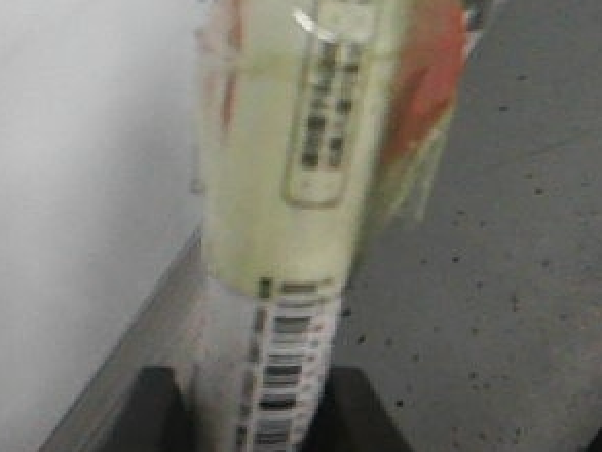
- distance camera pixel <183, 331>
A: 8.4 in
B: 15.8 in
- A: 8.4 in
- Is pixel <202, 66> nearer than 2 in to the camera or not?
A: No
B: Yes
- A: No
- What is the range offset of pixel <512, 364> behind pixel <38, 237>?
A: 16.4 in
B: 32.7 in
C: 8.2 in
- B: 32.7 in
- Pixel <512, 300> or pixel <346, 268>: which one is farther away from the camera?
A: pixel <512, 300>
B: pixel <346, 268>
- A: pixel <512, 300>
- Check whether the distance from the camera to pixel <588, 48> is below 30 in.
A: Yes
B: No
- B: No
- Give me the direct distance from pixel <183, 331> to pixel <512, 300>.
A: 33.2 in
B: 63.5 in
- A: 33.2 in
